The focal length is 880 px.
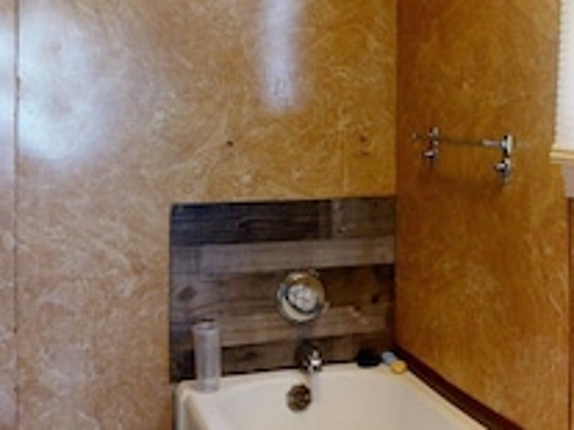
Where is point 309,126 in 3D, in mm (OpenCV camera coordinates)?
(81, -303, 2986)

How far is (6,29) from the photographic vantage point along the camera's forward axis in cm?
271

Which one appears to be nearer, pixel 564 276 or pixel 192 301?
pixel 564 276

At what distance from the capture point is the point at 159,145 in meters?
2.88

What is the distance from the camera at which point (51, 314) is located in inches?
113

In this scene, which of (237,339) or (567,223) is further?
(237,339)

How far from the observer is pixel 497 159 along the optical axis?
2310mm

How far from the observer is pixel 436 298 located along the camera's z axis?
2.76m

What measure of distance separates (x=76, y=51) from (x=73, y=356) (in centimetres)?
94

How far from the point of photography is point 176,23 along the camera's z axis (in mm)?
2836

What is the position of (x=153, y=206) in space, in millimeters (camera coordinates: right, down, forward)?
(-414, -35, 2910)

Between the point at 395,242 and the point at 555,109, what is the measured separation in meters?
1.17

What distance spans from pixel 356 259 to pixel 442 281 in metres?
0.44

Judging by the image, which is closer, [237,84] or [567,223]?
[567,223]

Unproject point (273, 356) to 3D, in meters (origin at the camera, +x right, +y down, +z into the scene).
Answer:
(-0.03, 0.47, 3.07)

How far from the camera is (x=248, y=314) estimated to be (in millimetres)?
3024

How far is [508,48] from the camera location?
7.26 feet

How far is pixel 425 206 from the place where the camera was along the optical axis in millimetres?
2816

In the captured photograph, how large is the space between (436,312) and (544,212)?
2.47ft

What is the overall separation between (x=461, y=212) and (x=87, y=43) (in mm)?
1258

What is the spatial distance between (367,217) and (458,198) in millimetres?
554
